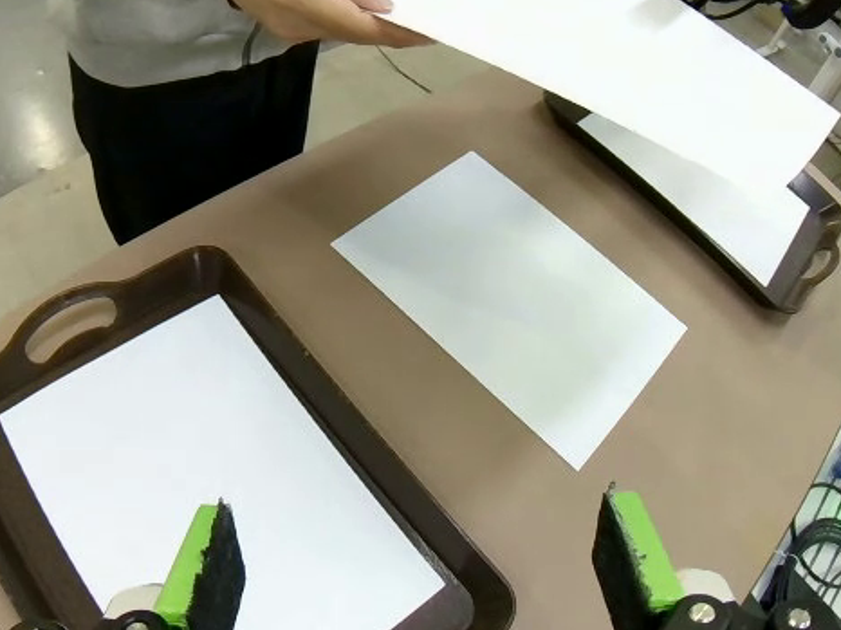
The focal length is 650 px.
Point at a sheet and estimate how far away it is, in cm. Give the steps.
Position in the image: (497, 278)
Edge pixels: (406, 193), (633, 400)
Apparent span = √((633 - 406)² + (400 - 193)²) = 307 px
Real span ≈ 29.5 cm
Distance from the camera = focal length × real span / apparent span = 650 × 29.5 / 307 = 62.5 cm
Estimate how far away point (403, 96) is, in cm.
215.6
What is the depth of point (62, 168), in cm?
169.7
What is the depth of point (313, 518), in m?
0.450
